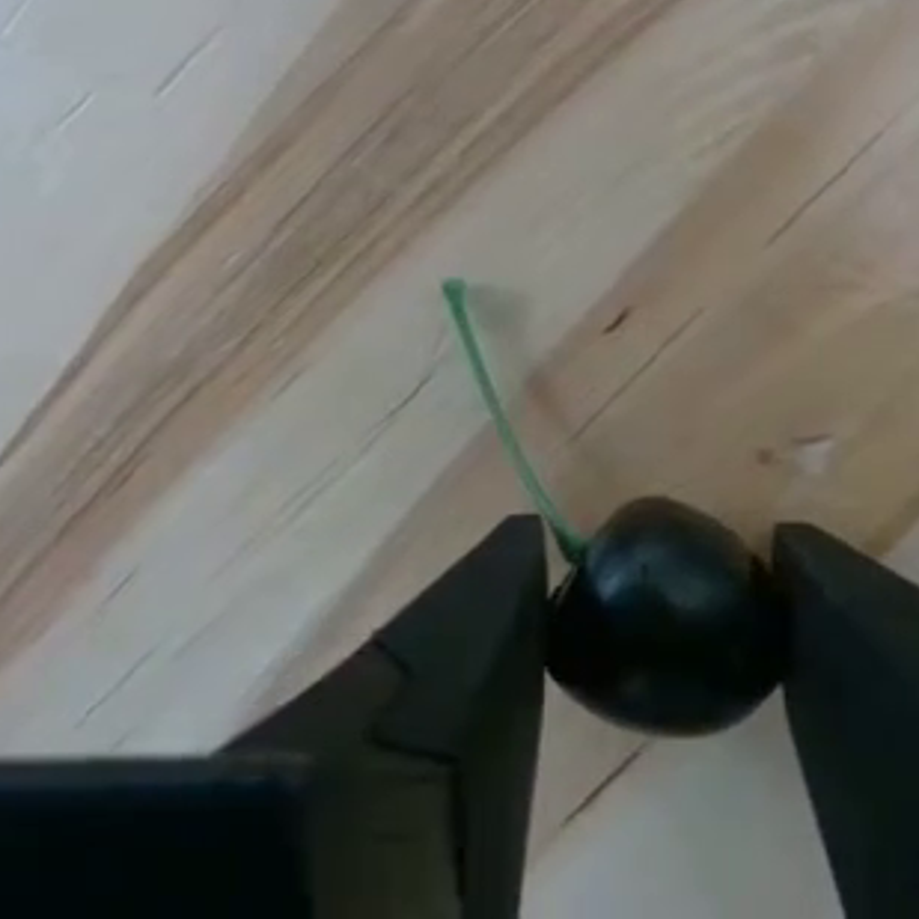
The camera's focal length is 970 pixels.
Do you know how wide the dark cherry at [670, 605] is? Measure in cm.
2.3
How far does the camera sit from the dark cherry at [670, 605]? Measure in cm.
9.3
